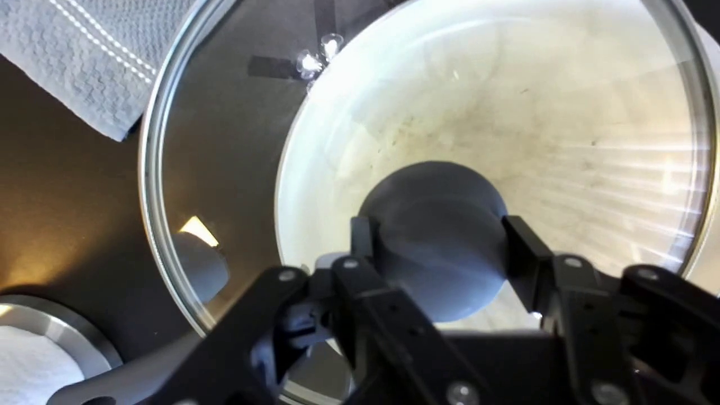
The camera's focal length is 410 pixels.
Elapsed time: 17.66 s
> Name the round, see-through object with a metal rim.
It is a glass lid.
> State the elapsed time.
17.66 s
> Report the depth value at the lid @ (219,152). Report lengths in centimeters. Round it. Format: JSON
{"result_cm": 30}
> How much farther than pixel (418,355) is pixel (27,103) from the camera? Report lengths in centimeters. Round it. Format: JSON
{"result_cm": 22}
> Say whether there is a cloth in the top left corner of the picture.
Yes, there is.
> please estimate depth for pixel (294,39)
Report lengths in centimeters. Round it. Format: JSON
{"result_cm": 27}
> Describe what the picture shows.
A black robotic gripper is at the dark knob of a clear glass lid, with a pale round surface beneath it, a grey cloth nearby and part of a metal-rimmed round item at the lower left.
